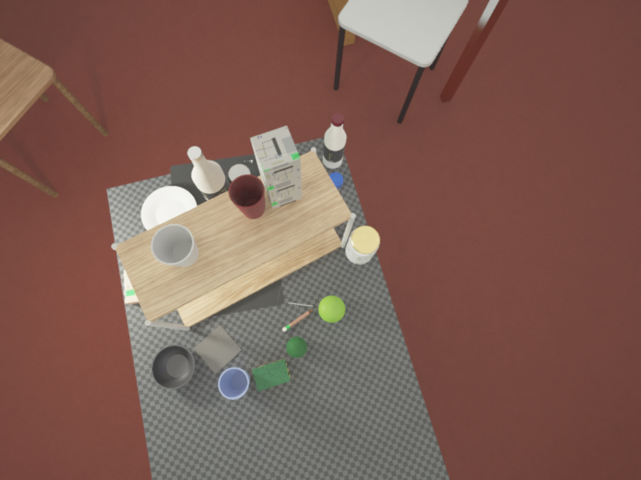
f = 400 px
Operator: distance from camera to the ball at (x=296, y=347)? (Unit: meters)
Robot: 1.022
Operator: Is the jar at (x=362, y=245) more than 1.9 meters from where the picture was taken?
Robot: nope
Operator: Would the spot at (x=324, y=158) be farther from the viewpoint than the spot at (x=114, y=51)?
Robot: nope
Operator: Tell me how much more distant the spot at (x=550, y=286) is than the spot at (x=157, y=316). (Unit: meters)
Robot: 1.038
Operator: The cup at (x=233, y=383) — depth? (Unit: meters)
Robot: 1.044
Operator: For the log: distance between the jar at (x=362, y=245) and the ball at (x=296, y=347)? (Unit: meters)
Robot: 0.313
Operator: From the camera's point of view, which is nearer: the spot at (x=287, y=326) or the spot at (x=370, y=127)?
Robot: spot at (x=287, y=326)
